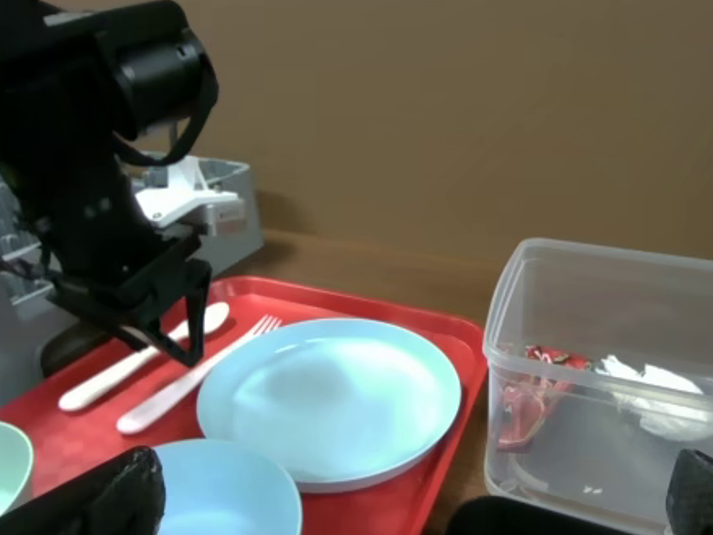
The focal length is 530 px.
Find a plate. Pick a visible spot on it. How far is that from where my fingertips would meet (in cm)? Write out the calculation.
Where the fingertips would meet: pixel (414, 473), depth: about 9.5 cm
Plate: pixel (332, 394), depth: about 39.6 cm
Ahead = object depth - fingertip depth = 39.6 - 9.5 = 30.1 cm
Right of the fingertips: about -6.3 cm
Down from the fingertips: about 5.1 cm
Total distance = sqrt(ahead^2 + right^2 + down^2) = sqrt(30.1^2 + (-6.3)^2 + 5.1^2) = 31.2 cm
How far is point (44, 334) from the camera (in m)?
0.40
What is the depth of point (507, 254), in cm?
62.7
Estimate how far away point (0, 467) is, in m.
0.29
